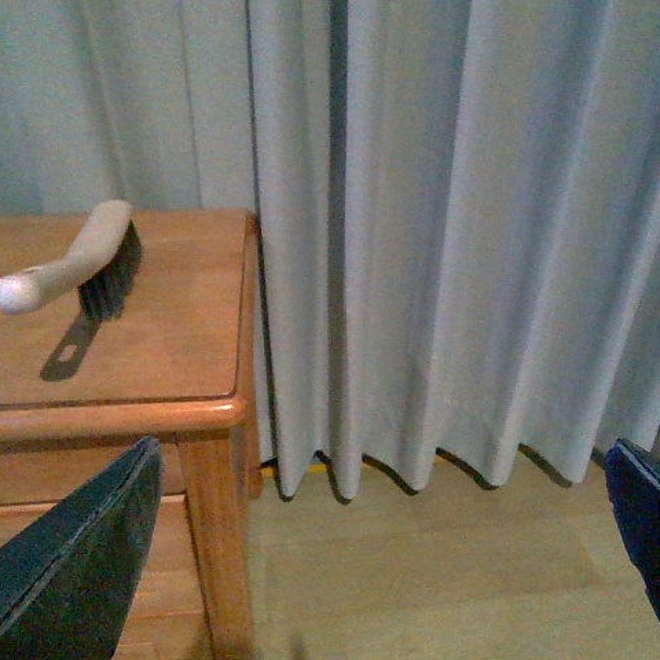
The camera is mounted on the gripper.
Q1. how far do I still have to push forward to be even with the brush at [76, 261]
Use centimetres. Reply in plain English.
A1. Around 28.4 centimetres to go.

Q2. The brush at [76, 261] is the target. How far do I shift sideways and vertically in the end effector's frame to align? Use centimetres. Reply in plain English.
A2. The sideways and vertical offset from the gripper's axis to the brush at [76, 261] is 19.3 centimetres to the left and 7.8 centimetres down.

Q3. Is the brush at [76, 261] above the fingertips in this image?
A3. Yes.

